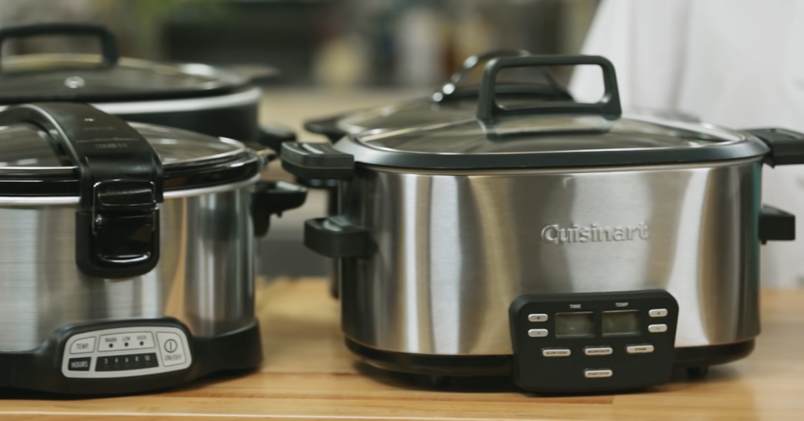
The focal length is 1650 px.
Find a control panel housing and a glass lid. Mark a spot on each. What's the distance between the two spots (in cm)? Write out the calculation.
Control panel housing: pixel (593, 340), depth ≈ 133.7 cm
Glass lid: pixel (550, 133), depth ≈ 136.6 cm
Offset in the image plane ≈ 17.2 cm
Depth offset = 136.6 − 133.7 = 2.9 cm
Straight-line distance = √(offset in the image plane² + depth offset²) = √(17.2² + 2.9²) = 17.4 cm
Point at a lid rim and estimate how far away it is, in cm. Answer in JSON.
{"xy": [549, 158], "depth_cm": 130.5}
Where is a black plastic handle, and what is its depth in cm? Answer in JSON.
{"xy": [555, 107], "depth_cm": 144.7}
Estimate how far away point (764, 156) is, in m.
1.392
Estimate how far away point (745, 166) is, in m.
1.358
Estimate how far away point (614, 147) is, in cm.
132.5
